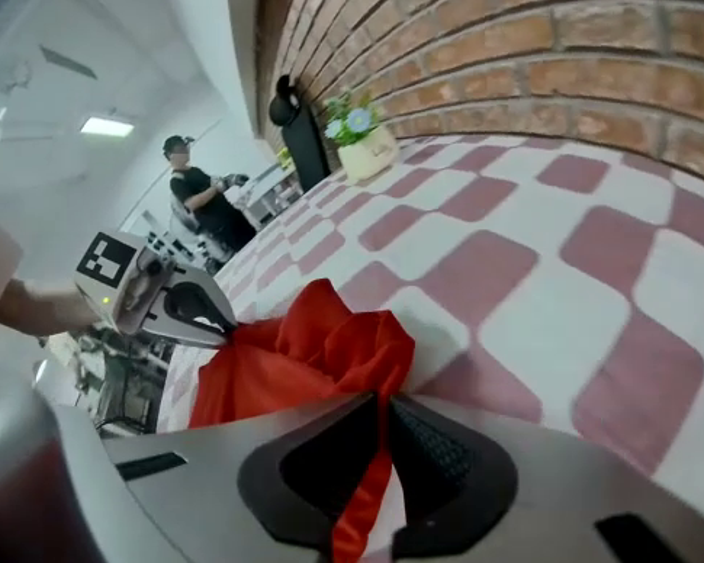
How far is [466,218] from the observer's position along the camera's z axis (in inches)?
7.80

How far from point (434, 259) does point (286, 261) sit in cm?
26.7

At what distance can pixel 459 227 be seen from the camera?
0.196 m

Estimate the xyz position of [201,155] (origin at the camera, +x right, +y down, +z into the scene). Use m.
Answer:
(-2.826, -2.275, 3.403)

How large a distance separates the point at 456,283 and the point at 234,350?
0.737ft

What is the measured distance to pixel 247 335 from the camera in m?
0.226

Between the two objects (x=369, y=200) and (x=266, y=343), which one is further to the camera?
(x=369, y=200)

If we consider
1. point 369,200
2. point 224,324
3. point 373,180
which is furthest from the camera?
point 373,180

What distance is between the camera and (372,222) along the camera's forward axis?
11.73 inches

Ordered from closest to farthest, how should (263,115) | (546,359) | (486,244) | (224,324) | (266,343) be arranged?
(546,359) < (486,244) < (266,343) < (224,324) < (263,115)

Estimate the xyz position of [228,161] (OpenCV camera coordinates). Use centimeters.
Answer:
(-232.7, -219.0, 360.0)

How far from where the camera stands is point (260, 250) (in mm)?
528

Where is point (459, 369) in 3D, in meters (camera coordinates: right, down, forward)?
(0.065, 0.054, 0.118)

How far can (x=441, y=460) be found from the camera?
0.062 meters

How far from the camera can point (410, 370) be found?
0.449 feet

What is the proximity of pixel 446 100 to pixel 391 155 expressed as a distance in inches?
6.05

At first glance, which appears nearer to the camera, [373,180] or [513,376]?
[513,376]

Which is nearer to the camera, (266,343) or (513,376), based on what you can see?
(513,376)

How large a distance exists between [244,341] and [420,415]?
203mm

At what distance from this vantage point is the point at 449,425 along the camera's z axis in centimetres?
6.8

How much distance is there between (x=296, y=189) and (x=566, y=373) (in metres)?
1.920

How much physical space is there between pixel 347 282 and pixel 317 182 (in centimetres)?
88.5

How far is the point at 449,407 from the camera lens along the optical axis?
0.276ft
